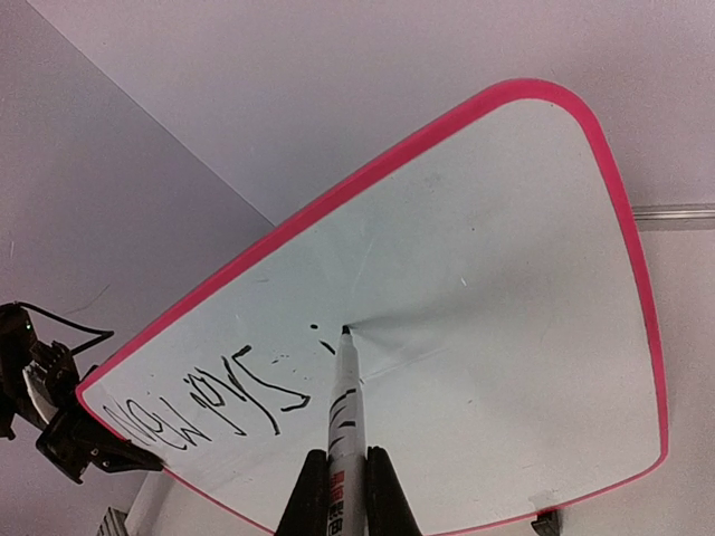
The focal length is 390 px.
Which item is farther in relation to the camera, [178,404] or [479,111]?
[178,404]

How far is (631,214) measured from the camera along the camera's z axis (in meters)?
0.108

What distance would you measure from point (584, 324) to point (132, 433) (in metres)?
0.307

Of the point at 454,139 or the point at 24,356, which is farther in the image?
the point at 24,356

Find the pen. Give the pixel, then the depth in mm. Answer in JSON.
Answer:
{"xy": [345, 391], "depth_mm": 113}

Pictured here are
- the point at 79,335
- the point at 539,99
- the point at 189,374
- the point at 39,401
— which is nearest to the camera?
the point at 539,99

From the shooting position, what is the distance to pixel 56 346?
22.4 centimetres

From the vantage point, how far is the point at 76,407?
252mm

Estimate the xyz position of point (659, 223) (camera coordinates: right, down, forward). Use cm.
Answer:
(31.9, -4.7, 30.4)

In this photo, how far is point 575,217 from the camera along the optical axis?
113 millimetres

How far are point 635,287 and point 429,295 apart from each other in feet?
0.277

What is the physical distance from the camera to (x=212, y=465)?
247 mm

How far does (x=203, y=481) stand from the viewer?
0.271m

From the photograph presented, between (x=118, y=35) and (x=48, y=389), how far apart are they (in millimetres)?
591

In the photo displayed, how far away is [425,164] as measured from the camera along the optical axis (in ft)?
0.371

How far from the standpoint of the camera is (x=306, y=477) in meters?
0.079

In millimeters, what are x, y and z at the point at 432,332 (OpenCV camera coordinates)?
(33, 25, 148)

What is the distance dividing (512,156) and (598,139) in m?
0.030
